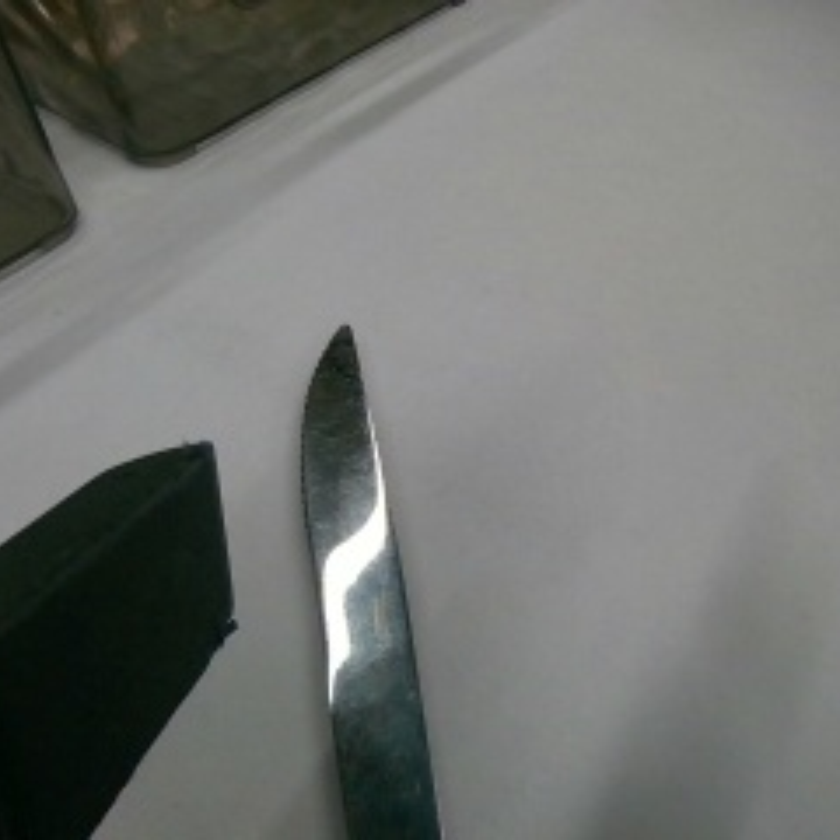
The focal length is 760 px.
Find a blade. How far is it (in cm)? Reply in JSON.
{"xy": [355, 579], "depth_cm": 13.3}
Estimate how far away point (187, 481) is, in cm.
7.9
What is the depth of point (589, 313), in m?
0.18
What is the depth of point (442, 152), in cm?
22.0
